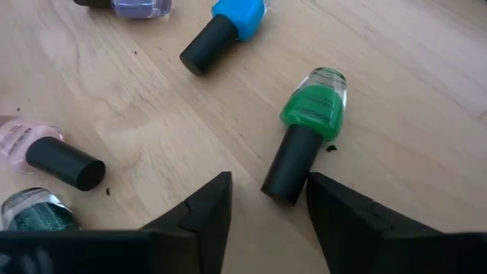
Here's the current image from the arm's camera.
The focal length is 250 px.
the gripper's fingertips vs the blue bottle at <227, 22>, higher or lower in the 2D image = lower
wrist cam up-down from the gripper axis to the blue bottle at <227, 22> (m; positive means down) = -0.066
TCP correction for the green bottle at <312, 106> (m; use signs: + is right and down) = [+0.015, -0.034]
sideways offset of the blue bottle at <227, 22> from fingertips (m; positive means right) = -0.019
